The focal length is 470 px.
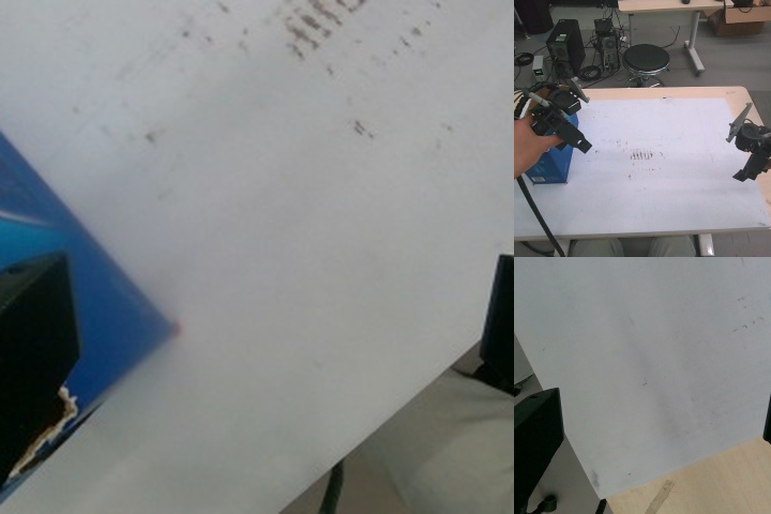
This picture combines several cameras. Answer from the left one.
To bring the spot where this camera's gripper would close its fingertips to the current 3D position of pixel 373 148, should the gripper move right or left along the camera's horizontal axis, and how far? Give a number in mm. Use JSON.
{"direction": "right", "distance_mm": 74}

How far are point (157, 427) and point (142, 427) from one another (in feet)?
0.035

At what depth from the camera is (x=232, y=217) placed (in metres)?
0.320

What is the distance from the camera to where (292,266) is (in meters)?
0.320

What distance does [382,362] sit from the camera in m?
0.322

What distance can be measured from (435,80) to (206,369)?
0.824 feet

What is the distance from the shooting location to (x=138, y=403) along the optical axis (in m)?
0.323

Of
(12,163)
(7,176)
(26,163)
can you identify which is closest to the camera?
(7,176)

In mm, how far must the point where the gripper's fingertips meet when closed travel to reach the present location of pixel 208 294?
212

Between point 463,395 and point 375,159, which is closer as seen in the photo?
point 375,159

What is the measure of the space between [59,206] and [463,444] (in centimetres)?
41.8

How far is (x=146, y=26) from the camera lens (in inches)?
12.53

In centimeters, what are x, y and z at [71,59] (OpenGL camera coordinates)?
(-13.1, 14.0, -31.9)

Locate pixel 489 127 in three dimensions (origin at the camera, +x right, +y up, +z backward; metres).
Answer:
(0.155, 0.087, -0.318)

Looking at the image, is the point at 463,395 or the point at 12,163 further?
the point at 463,395

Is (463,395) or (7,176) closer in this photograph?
(7,176)

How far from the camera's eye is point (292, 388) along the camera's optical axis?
322 millimetres

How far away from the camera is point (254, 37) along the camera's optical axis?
31.8 cm

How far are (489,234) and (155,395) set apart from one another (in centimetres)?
25.4

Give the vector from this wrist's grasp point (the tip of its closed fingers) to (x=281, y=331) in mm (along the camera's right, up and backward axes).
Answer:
(12, -44, -208)

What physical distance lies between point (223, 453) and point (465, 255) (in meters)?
0.214

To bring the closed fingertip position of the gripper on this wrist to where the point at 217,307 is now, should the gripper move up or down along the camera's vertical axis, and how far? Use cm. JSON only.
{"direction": "down", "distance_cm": 2.8}

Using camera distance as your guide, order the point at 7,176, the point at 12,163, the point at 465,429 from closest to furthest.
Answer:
the point at 7,176
the point at 12,163
the point at 465,429

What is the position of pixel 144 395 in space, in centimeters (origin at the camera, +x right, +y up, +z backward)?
(-8.0, -9.7, -32.2)

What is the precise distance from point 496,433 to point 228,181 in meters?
0.363

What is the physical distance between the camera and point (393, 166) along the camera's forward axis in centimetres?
31.9

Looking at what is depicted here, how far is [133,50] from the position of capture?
318mm
